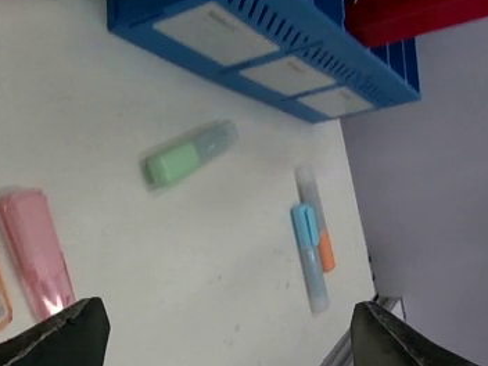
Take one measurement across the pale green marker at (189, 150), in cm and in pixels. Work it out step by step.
Actual size ≈ 2.5 cm
Edges: (183, 138), (199, 167)
Apparent size = sqrt((199 - 183)^2 + (167 - 138)^2) = 33 px
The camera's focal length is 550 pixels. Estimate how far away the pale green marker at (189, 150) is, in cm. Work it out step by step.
Depth = focal length * actual size / apparent size = 550 * 2.5 / 33 = 41.7 cm
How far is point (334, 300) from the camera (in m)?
0.647
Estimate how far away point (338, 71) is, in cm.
45.3
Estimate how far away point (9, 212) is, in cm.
28.4
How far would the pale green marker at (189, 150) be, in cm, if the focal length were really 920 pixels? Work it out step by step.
Depth = focal length * actual size / apparent size = 920 * 2.5 / 33 = 69.7 cm
